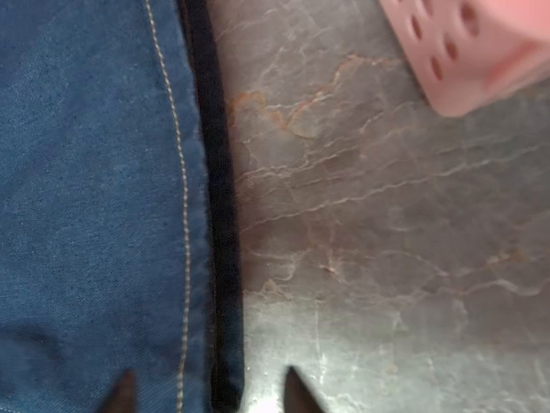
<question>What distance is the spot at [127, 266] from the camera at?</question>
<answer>The spot at [127, 266] sits about 13.6cm away.</answer>
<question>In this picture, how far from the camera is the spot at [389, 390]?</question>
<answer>About 14.1cm from the camera.</answer>
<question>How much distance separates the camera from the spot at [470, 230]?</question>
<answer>Looks like 13.9cm.</answer>
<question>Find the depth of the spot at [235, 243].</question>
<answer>I'd estimate 14.9cm.</answer>
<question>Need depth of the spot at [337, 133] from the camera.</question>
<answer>It's roughly 14.7cm from the lens.</answer>
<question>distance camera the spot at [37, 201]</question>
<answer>I'd estimate 14.0cm.</answer>
